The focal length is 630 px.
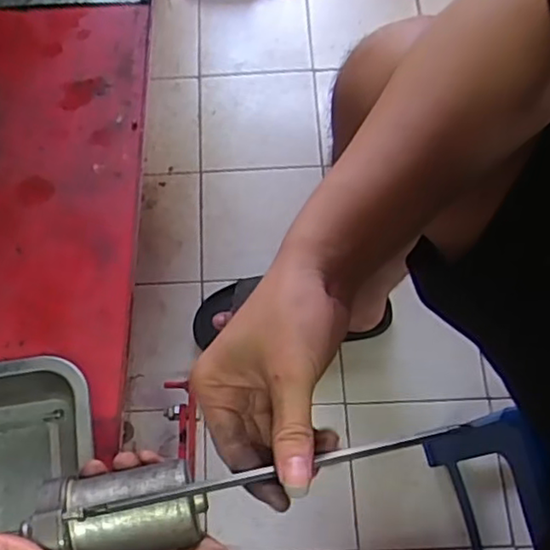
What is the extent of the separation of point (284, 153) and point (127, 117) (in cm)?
41.2

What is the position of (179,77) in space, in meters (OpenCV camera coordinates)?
(-0.163, -0.327, 1.107)

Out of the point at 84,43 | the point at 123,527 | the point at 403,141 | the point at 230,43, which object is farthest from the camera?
the point at 230,43

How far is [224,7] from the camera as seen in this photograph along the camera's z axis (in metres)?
1.174

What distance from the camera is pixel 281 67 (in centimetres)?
112.7

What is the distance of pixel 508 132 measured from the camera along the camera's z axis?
16.00 inches

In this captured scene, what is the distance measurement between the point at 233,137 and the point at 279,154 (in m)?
0.083

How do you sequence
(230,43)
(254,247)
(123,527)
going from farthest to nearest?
1. (230,43)
2. (254,247)
3. (123,527)

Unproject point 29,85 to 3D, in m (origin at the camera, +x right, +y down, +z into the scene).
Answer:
(-0.266, -0.203, 0.702)

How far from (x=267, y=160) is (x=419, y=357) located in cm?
39.6

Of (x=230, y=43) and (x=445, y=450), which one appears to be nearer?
(x=445, y=450)

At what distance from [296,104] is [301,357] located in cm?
82.6

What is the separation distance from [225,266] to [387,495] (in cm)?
40.7

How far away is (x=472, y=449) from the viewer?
2.368ft

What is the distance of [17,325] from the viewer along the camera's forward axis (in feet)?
1.910

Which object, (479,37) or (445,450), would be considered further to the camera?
(445,450)

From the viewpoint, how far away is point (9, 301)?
59.7 centimetres

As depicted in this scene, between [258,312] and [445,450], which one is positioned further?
[445,450]

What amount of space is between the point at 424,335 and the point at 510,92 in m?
0.564

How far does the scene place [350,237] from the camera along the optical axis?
37.0 centimetres

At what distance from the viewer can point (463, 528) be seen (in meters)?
0.810

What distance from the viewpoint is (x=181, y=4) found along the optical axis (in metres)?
1.158

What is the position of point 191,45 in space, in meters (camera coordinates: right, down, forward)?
(-0.145, -0.387, 1.134)
